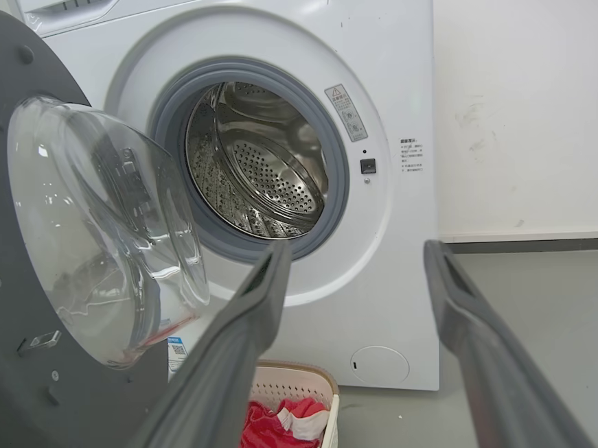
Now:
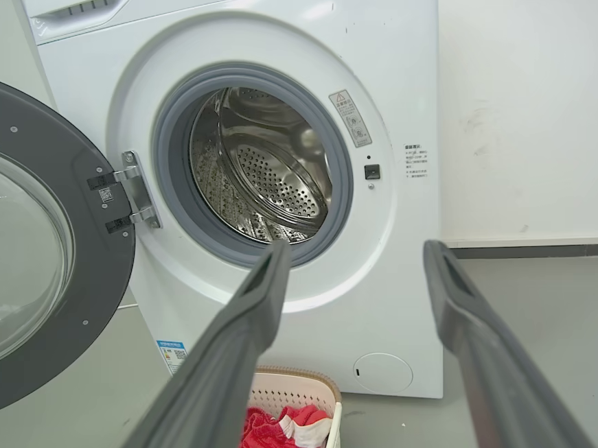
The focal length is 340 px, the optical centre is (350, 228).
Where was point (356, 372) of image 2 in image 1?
[353, 365]
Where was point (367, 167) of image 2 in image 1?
[363, 162]
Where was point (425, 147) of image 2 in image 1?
[420, 141]
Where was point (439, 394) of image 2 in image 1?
[435, 386]
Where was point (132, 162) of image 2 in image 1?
[130, 158]
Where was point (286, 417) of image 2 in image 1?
[284, 410]
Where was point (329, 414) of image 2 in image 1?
[326, 407]
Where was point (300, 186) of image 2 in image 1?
[296, 182]
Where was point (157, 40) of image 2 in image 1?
[153, 34]
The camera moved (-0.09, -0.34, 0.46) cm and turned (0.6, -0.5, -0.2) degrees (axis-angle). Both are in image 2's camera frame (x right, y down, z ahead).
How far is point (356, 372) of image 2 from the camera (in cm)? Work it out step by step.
Same point in image 1: (353, 365)
Lens distortion: small
With the camera's turn undone = (353, 365) rotated by (-0.6, 0.5, 0.2) degrees = (356, 369)
Parallax in y = 369 - 372 = -3 px, too small to triangulate
Depth ≈ 66.0 cm
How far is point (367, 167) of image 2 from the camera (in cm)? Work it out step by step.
Same point in image 1: (363, 162)
Lens distortion: small
With the camera's turn undone = (363, 162) rotated by (-0.6, 0.5, 0.2) degrees = (366, 166)
Parallax in x = 366 - 367 = -1 px, too small to triangulate
Depth ≈ 50.3 cm
